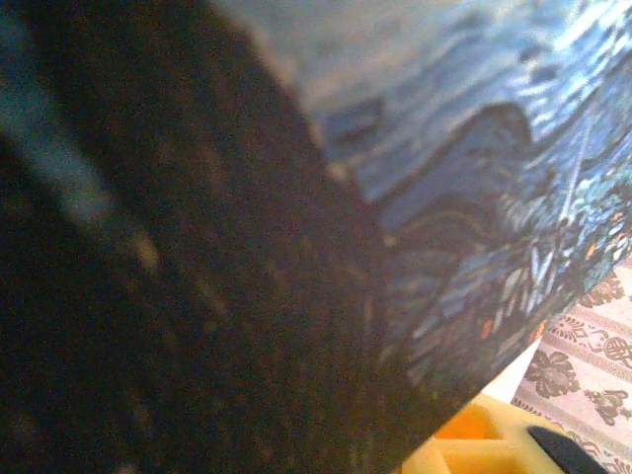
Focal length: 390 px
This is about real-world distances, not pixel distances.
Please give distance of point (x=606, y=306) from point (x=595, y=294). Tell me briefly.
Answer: My estimate is 2 centimeters.
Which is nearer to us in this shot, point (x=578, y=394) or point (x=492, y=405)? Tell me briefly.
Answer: Going with point (x=492, y=405).
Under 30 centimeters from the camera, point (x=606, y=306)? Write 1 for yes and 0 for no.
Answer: 0
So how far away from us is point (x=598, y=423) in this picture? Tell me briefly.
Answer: About 50 centimeters.
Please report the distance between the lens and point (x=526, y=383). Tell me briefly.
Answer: 55 centimeters, roughly.
